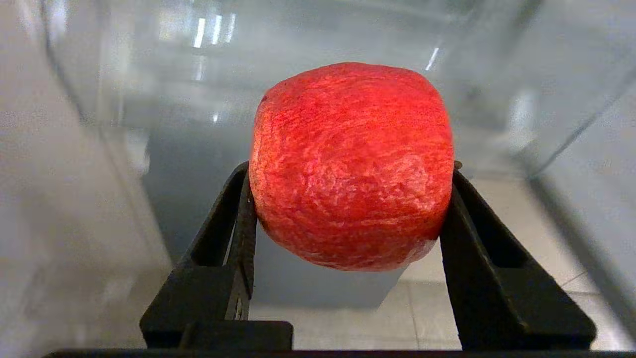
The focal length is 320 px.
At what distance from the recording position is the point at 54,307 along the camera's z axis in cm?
96.3

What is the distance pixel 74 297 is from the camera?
3.245 feet

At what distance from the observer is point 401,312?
3.516 ft

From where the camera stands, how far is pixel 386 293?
1.11 meters

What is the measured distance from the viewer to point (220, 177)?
0.62 metres

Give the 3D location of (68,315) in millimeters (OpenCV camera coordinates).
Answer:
(-754, 408, 953)

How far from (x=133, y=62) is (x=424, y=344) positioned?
1.06m

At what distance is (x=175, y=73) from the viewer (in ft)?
1.52

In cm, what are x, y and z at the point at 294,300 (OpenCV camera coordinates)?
(-8.5, 40.2, 107.5)

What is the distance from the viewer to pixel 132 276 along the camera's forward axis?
3.429ft

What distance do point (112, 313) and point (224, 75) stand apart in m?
0.90

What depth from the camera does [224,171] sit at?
0.61 m

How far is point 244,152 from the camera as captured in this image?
1.895 ft

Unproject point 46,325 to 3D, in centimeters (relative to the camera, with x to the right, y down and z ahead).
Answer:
(-79.8, 42.6, 92.8)

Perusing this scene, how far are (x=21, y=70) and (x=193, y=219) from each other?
38.8 centimetres
